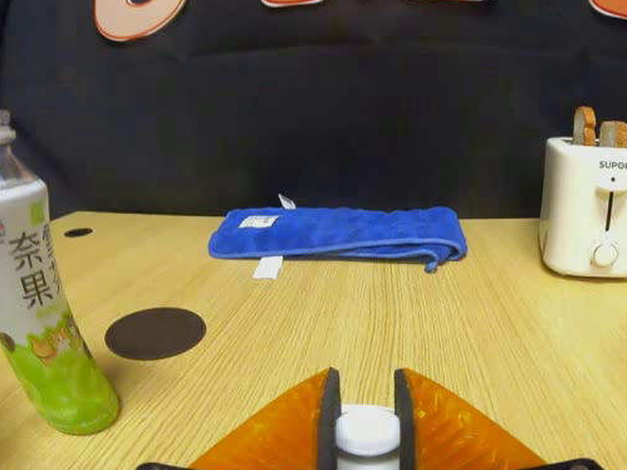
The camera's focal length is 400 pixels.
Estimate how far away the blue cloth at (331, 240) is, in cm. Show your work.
Actual size ≈ 35.4 cm
Edges: (210, 240), (465, 240)
Size in the image = 465 − 210 = 255 px
Distance = focal length × actual size / size in the image = 400 × 35.4 / 255 = 55.5 cm
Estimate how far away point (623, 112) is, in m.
0.542
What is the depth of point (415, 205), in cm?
66.3
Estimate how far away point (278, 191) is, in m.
0.689
